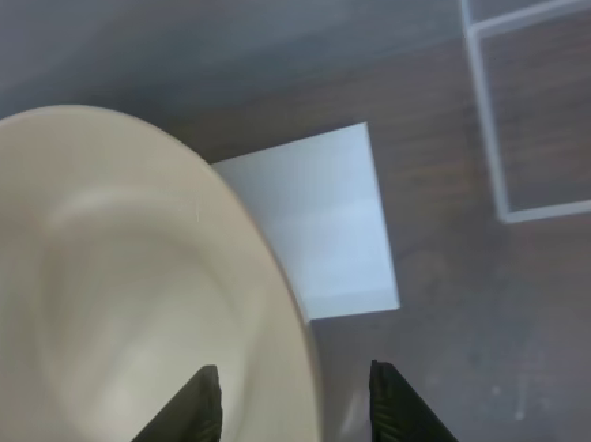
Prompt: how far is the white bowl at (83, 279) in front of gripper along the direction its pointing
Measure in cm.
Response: About 10.3 centimetres

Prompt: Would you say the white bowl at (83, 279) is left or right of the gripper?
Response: Left

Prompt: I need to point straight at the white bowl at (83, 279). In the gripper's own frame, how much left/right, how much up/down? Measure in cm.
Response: 9.3 centimetres left, then 3.5 centimetres down

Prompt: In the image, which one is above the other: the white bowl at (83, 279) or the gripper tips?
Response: The white bowl at (83, 279)

